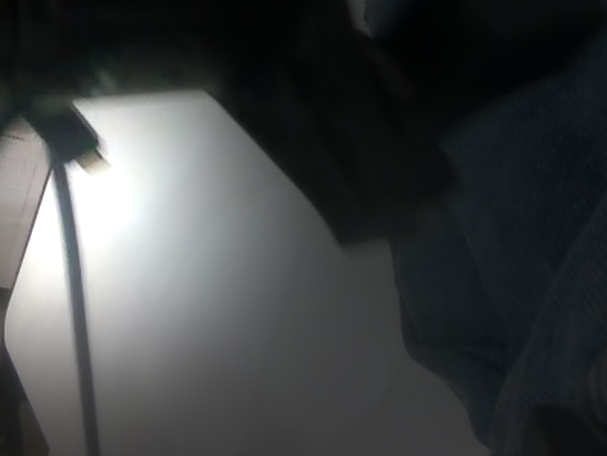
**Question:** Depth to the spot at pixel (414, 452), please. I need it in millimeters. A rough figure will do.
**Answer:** approximately 401 mm

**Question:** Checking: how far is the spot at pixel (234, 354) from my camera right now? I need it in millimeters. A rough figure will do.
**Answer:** approximately 531 mm

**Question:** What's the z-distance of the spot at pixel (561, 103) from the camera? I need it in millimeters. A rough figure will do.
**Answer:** approximately 352 mm

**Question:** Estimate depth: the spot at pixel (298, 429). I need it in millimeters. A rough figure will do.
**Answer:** approximately 470 mm

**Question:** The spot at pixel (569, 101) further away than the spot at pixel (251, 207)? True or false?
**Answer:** false

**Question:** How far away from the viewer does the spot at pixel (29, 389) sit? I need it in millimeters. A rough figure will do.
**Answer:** approximately 782 mm

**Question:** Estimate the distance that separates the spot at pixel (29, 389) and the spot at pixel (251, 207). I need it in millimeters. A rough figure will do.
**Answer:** approximately 345 mm

